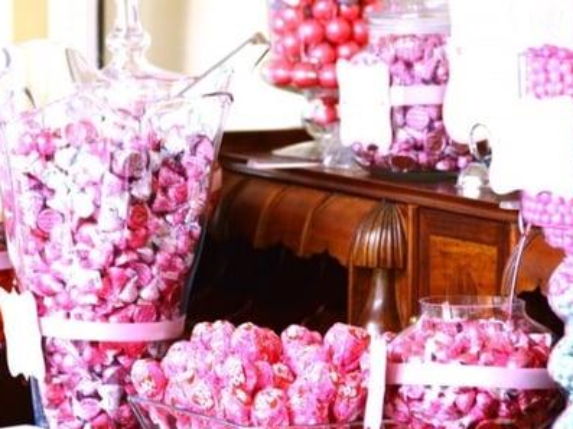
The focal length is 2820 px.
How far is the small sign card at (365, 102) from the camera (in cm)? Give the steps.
Edge pixels: (362, 53), (366, 148)
Real size ≈ 8.6 cm
Apparent size = sqrt((366 - 362)^2 + (148 - 53)^2) = 95 px
Depth = focal length * real size / apparent size = 2820 * 8.6 / 95 = 255.3 cm
